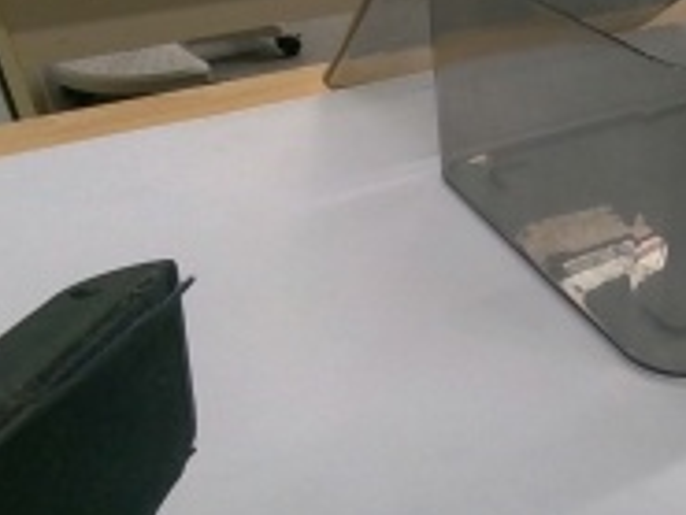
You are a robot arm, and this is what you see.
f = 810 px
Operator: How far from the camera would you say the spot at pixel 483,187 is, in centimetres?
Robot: The depth is 30.3 centimetres.
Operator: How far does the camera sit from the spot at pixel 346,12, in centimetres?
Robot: The depth is 151.2 centimetres.
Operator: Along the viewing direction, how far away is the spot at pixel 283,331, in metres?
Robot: 0.272 metres from the camera.
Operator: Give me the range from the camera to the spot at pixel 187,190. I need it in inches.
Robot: It's 14.1 inches away.
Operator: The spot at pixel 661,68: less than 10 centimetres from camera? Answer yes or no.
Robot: no
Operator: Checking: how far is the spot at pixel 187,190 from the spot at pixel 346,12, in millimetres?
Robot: It's about 1232 millimetres.
